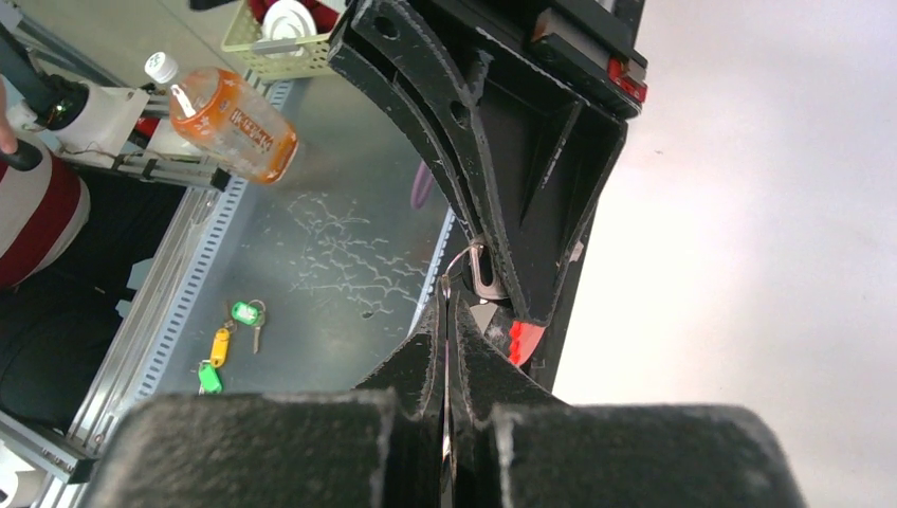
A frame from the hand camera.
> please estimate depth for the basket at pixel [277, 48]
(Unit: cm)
63.2 cm.
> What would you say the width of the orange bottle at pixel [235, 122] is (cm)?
9.8 cm.
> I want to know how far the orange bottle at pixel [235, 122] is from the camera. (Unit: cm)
55.5 cm.
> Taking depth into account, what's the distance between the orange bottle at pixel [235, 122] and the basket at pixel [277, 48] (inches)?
5.9 in.
